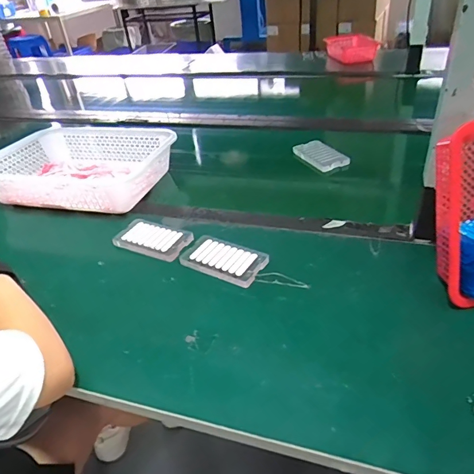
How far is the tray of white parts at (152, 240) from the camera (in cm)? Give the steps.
Edges: (112, 242), (193, 236)
Real size ≈ 13.7 cm
Apparent size = sqrt((193 - 112)^2 + (242 - 236)^2) = 81 px
Focal length ≈ 400 px
Depth = focal length * real size / apparent size = 400 * 13.7 / 81 = 67.7 cm
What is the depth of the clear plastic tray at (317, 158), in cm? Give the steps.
Edges: (292, 148), (350, 162)
Real size ≈ 13.6 cm
Apparent size = sqrt((350 - 292)^2 + (162 - 148)^2) = 60 px
Depth = focal length * real size / apparent size = 400 * 13.6 / 60 = 90.7 cm
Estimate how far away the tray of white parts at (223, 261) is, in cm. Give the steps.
Edges: (188, 248), (259, 272)
Real size ≈ 11.3 cm
Apparent size = sqrt((259 - 188)^2 + (272 - 248)^2) = 75 px
Depth = focal length * real size / apparent size = 400 * 11.3 / 75 = 60.3 cm
